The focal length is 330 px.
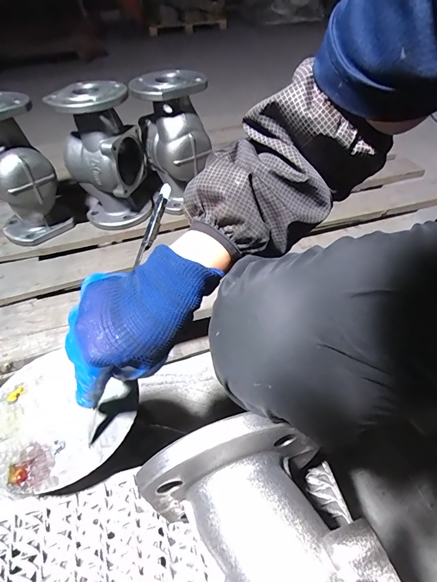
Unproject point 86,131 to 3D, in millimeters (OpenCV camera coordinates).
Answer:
(-252, -305, 636)

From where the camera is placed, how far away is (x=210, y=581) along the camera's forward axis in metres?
0.290

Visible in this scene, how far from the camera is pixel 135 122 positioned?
72.7 cm

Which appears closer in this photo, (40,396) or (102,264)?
(40,396)

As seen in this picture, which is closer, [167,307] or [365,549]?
[365,549]

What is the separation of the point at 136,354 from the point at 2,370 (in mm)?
400

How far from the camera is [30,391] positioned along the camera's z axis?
0.385 metres

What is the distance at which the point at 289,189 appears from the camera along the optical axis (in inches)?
11.81

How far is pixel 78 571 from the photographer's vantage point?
299 millimetres

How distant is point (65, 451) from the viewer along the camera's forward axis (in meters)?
0.328

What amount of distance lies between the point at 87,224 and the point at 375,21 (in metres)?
0.738

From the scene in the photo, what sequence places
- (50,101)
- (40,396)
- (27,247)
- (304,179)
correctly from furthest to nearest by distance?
1. (27,247)
2. (50,101)
3. (40,396)
4. (304,179)

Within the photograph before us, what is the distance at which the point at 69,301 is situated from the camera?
63.4 cm

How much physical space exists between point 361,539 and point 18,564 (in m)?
0.308

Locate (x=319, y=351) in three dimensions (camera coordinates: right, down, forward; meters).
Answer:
(0.058, 0.035, 0.192)

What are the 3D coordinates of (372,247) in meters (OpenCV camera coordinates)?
(0.113, -0.031, 0.243)

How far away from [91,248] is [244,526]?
681 millimetres

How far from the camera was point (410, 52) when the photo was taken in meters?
0.201

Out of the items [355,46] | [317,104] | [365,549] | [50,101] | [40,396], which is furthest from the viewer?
[50,101]

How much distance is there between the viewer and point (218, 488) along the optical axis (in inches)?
9.20

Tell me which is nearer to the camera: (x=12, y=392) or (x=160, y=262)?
(x=160, y=262)

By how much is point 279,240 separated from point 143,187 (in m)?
0.623

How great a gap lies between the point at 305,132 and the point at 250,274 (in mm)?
131
